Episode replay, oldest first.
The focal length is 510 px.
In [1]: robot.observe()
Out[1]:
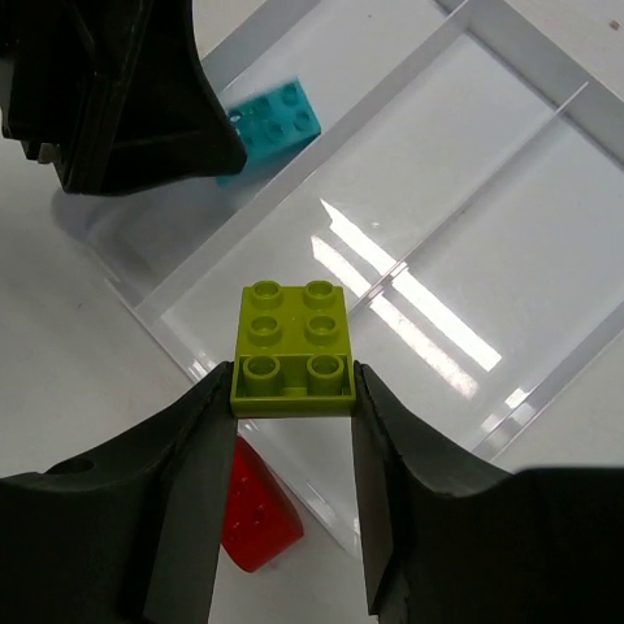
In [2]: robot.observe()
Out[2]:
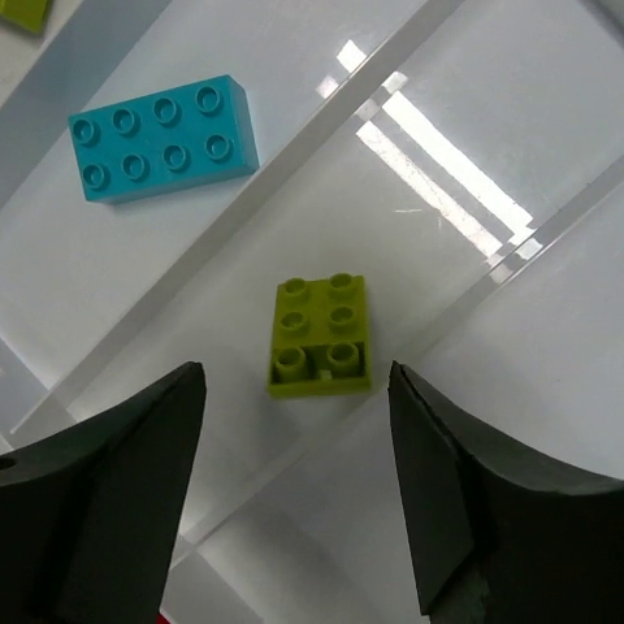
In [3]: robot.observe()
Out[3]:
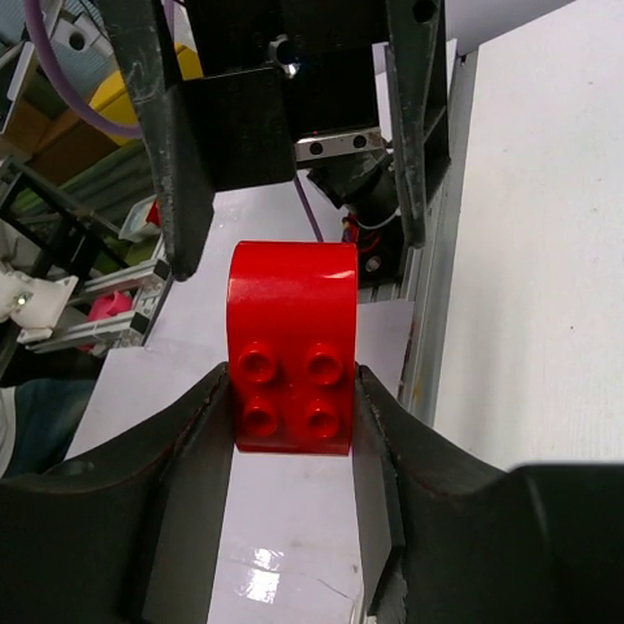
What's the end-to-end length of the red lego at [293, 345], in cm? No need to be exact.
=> 6
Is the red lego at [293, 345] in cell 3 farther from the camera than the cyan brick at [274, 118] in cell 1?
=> No.
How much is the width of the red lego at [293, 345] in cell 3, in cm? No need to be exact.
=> 3
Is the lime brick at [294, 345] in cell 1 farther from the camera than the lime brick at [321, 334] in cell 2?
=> No.
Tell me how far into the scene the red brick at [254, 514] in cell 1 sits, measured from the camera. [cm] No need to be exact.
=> 25
